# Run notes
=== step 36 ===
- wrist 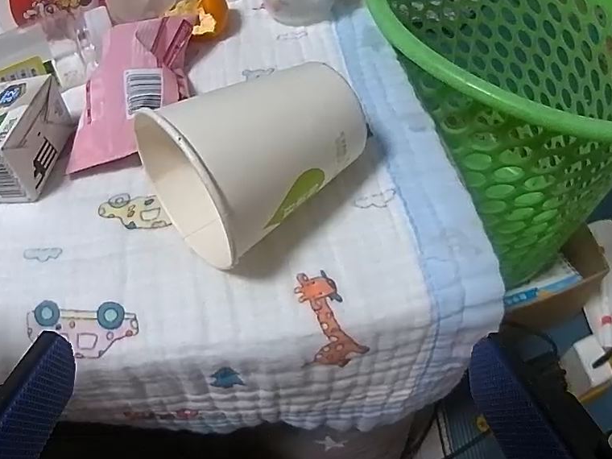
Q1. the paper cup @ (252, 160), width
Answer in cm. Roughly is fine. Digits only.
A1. 6

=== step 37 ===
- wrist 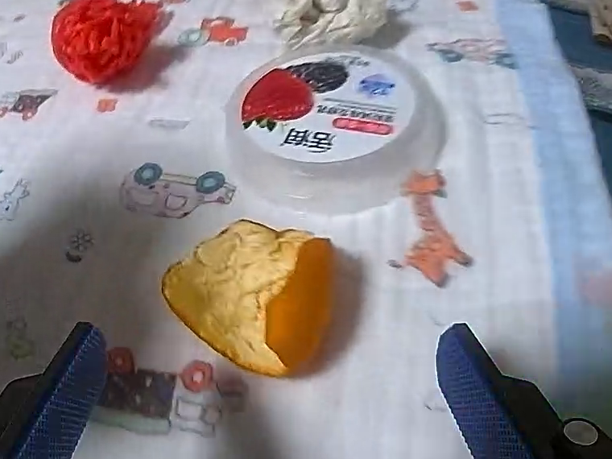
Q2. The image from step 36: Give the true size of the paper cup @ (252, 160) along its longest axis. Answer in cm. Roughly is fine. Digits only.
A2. 10

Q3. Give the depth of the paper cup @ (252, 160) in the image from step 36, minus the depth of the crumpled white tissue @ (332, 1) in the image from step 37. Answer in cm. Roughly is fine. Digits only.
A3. -5

